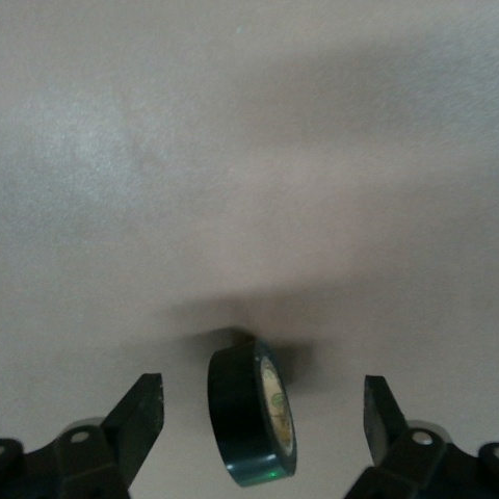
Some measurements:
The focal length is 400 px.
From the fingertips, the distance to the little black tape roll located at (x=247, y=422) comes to 3.4 cm.
